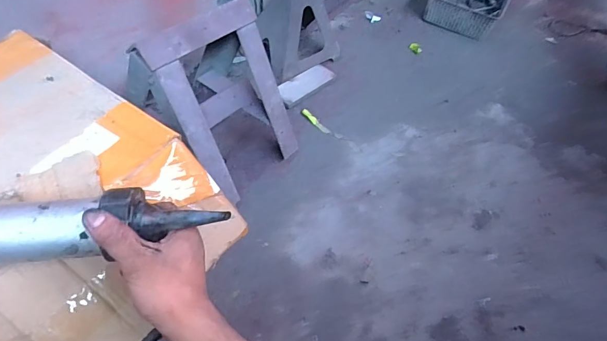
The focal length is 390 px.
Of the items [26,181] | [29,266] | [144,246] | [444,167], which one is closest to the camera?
[144,246]

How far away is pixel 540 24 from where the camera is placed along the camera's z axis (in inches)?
52.76

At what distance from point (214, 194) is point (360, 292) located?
1.258 ft

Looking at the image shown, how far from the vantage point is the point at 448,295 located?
0.721m

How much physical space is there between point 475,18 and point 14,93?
1270 mm

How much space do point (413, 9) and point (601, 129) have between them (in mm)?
711

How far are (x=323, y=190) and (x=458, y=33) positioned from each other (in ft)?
2.661

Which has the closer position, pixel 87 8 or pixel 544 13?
pixel 87 8

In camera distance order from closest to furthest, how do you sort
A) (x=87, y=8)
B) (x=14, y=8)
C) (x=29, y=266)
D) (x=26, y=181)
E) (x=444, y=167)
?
(x=29, y=266), (x=26, y=181), (x=14, y=8), (x=87, y=8), (x=444, y=167)

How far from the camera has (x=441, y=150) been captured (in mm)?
946

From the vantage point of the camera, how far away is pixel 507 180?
878 mm

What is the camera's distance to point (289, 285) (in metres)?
0.725

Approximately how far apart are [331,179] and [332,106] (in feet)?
0.815

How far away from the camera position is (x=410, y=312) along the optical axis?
2.319 feet

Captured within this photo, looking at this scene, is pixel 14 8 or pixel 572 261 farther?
pixel 572 261

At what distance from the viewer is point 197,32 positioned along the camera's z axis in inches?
26.65

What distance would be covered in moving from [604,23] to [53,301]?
1651 millimetres

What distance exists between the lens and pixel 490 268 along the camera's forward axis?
2.472ft

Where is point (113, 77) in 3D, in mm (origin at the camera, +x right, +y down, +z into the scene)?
(-417, -204, 847)

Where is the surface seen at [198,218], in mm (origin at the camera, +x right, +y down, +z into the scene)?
(-98, 44, 365)

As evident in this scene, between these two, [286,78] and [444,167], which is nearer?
[444,167]

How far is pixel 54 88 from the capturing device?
49.9cm

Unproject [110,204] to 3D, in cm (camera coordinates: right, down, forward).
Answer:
(-16.6, 2.9, 33.6)
